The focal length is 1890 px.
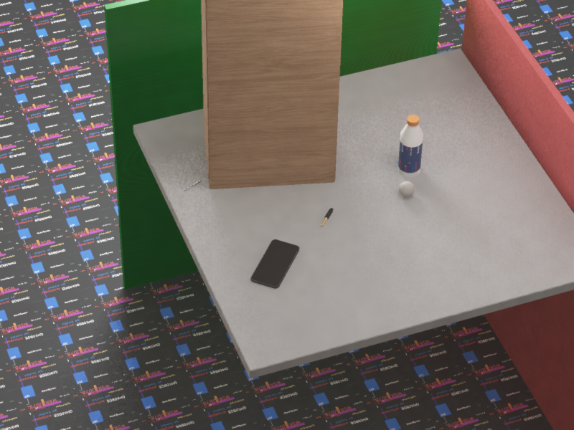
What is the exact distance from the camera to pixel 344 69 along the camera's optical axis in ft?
17.343

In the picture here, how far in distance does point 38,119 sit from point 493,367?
5.687ft

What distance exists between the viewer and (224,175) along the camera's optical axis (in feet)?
15.492

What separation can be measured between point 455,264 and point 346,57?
0.915m

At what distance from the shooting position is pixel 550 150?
4778 mm

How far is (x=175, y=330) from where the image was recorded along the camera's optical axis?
5.458 meters

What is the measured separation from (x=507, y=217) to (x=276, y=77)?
688mm

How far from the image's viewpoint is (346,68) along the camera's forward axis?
528.6 cm

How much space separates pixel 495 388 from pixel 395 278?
2.984 feet

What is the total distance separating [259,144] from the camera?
15.289ft

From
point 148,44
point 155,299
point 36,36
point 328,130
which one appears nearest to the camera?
point 328,130

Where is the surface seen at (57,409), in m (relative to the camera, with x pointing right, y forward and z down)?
(-0.635, 5.243, 0.540)

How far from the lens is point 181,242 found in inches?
217.42

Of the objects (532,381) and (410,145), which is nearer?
(410,145)

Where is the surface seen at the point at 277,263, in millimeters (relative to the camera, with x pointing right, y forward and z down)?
(-23, 4559, 117)

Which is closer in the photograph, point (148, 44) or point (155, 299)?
point (148, 44)

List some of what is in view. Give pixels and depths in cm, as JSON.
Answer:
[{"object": "phone", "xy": [275, 264], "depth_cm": 455.7}, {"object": "ball", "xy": [406, 188], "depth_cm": 471.3}]

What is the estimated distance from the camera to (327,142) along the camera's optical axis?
4.679 metres
